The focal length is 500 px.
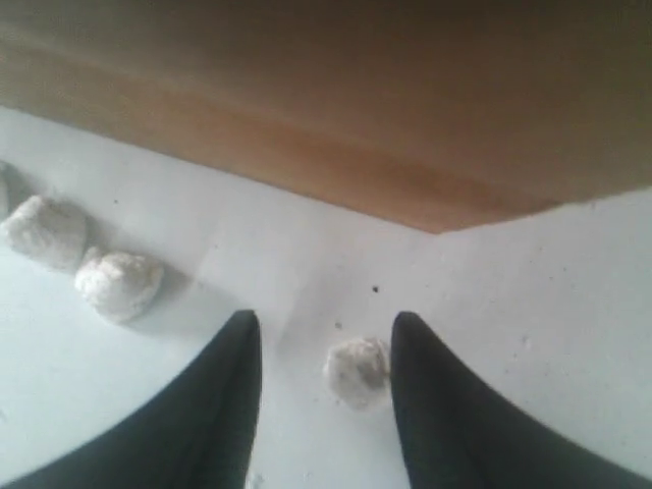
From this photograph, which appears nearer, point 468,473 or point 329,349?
point 468,473

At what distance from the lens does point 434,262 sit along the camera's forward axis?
146 millimetres

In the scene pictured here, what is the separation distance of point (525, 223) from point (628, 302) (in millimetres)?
37

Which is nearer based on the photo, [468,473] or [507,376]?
[468,473]

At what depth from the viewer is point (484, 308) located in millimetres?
146

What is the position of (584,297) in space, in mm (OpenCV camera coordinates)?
(76, 21, 148)

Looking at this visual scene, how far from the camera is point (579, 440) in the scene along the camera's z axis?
5.64 inches

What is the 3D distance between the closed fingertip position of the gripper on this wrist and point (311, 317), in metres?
0.022

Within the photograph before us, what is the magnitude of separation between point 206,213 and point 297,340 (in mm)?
44

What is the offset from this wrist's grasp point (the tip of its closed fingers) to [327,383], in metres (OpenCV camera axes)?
(0.001, 0.012, 0.020)

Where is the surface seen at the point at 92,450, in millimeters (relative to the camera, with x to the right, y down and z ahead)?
(-30, 29, 65)

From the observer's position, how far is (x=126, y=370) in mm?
137

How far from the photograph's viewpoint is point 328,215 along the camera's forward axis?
145 mm

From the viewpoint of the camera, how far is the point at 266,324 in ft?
0.462

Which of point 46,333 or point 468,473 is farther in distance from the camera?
point 46,333

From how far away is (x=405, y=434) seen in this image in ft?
0.313

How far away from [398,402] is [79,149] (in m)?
0.109

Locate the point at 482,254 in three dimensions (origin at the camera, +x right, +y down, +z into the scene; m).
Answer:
(0.046, 0.009, 0.147)

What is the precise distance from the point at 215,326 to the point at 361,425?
49 mm

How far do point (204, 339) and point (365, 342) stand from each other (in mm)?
45

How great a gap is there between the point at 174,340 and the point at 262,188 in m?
0.049

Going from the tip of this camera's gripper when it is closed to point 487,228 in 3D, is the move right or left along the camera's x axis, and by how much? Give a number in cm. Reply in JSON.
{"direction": "right", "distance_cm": 4.8}

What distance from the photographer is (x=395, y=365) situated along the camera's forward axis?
10.1cm

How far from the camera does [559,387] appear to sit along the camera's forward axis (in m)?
0.144

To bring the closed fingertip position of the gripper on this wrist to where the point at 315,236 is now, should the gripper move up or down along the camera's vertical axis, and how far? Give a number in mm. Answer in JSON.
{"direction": "up", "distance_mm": 28}
